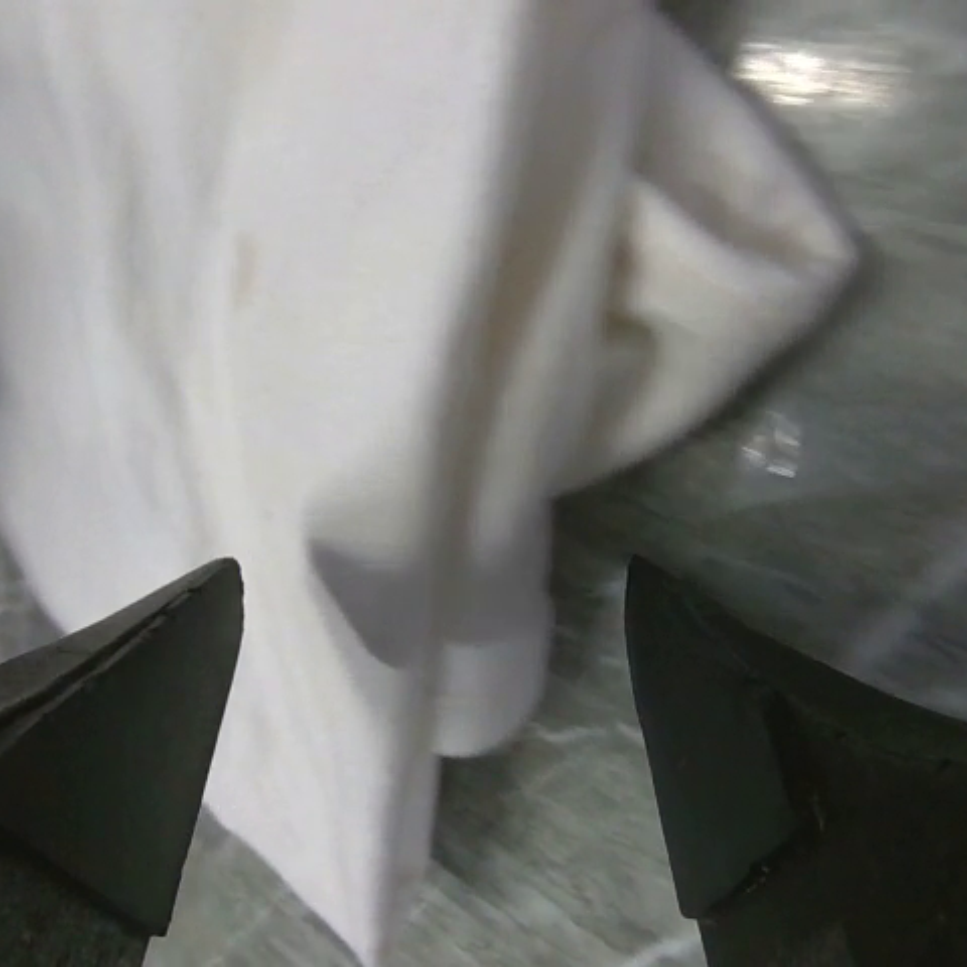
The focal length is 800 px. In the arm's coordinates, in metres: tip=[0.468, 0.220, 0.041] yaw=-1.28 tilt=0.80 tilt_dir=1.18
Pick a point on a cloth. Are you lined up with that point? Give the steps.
Cloth: pixel (464, 337)
Going straight down, the gripper lands at: (510, 530)
Gap right in the image ≈ 0.012 m (measured parallel to the ground, though from here the point appears left of the landing spot)
Gap up in the image ≈ 0.048 m
Image right, in the arm's axes = (cos(yaw), sin(yaw)) = (cos(-1.28), sin(-1.28)) = (0.287, -0.958)
Image up, in the arm's axes = (-sin(yaw), cos(yaw)) = (0.958, 0.287)
Move = gap right × image right + gap up × image up = 0.012 × (0.287, -0.958) + 0.048 × (0.958, 0.287) = (0.049, 0.002) m
New position = tip + move = (0.468, 0.220) + (0.049, 0.002) = (0.517, 0.222) m
Length of the move = √(0.049² + 0.002²) = 0.049 m
Lined up (within 0.02 m)? 0.049 ≥ 0.02, so no
